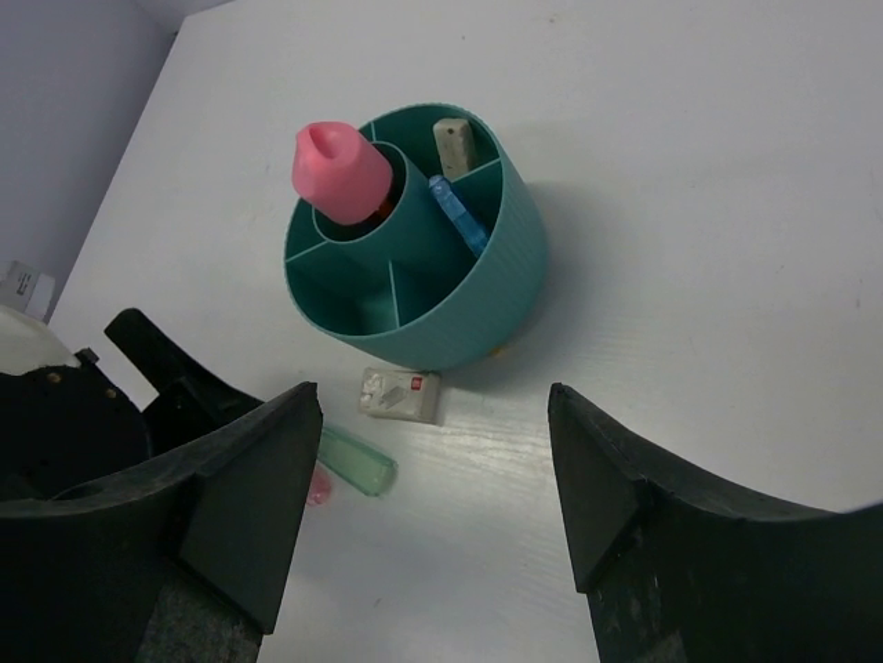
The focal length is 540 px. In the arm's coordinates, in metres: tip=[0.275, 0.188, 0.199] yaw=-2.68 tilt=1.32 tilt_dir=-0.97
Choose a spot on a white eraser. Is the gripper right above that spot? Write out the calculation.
White eraser: at (399, 392)
Spot straight below the gripper: (606, 481)
Offset right in the picture ~ -0.123 m
Offset up in the picture ~ 0.062 m
Picture right, in the arm's axes = (cos(yaw), sin(yaw)) = (cos(-2.68), sin(-2.68)) = (-0.895, -0.445)
Picture up, in the arm's axes = (-sin(yaw), cos(yaw)) = (0.445, -0.895)
Move = offset right * picture right + offset up * picture up = -0.123 * (-0.895, -0.445) + 0.062 * (0.445, -0.895) = (0.138, -0.001) m
Goal = tip + move = (0.275, 0.188) + (0.138, -0.001) = (0.413, 0.187) m
Length of the move = sqrt(0.138**2 + (-0.001)**2) = 0.138 m
Lined up (within 0.02 m)? 0.138 >= 0.02, so no
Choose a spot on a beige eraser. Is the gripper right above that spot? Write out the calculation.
Beige eraser: at (454, 140)
Spot straight below the gripper: (606, 481)
Offset right in the picture ~ -0.041 m
Offset up in the picture ~ 0.179 m
Picture right, in the arm's axes = (cos(yaw), sin(yaw)) = (cos(-2.68), sin(-2.68)) = (-0.895, -0.445)
Picture up, in the arm's axes = (-sin(yaw), cos(yaw)) = (0.445, -0.895)
Move = offset right * picture right + offset up * picture up = -0.041 * (-0.895, -0.445) + 0.179 * (0.445, -0.895) = (0.116, -0.142) m
Goal = tip + move = (0.275, 0.188) + (0.116, -0.142) = (0.391, 0.046) m
Length of the move = sqrt(0.116**2 + (-0.142)**2) = 0.183 m
Lined up (within 0.02 m)? 0.183 >= 0.02, so no
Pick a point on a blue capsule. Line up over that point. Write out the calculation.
Blue capsule: at (457, 214)
Spot straight below the gripper: (606, 481)
Offset right in the picture ~ -0.036 m
Offset up in the picture ~ 0.123 m
Picture right, in the arm's axes = (cos(yaw), sin(yaw)) = (cos(-2.68), sin(-2.68)) = (-0.895, -0.445)
Picture up, in the arm's axes = (-sin(yaw), cos(yaw)) = (0.445, -0.895)
Move = offset right * picture right + offset up * picture up = -0.036 * (-0.895, -0.445) + 0.123 * (0.445, -0.895) = (0.087, -0.094) m
Goal = tip + move = (0.275, 0.188) + (0.087, -0.094) = (0.362, 0.094) m
Length of the move = sqrt(0.087**2 + (-0.094)**2) = 0.128 m
Lined up already (within 0.02 m)? 0.128 >= 0.02, so no
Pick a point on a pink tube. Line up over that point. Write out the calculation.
Pink tube: at (342, 166)
Spot straight below the gripper: (606, 481)
Offset right in the picture ~ -0.064 m
Offset up in the picture ~ 0.123 m
Picture right, in the arm's axes = (cos(yaw), sin(yaw)) = (cos(-2.68), sin(-2.68)) = (-0.895, -0.445)
Picture up, in the arm's axes = (-sin(yaw), cos(yaw)) = (0.445, -0.895)
Move = offset right * picture right + offset up * picture up = -0.064 * (-0.895, -0.445) + 0.123 * (0.445, -0.895) = (0.112, -0.082) m
Goal = tip + move = (0.275, 0.188) + (0.112, -0.082) = (0.387, 0.106) m
Length of the move = sqrt(0.112**2 + (-0.082)**2) = 0.139 m
Lined up already (within 0.02 m)? 0.139 >= 0.02, so no
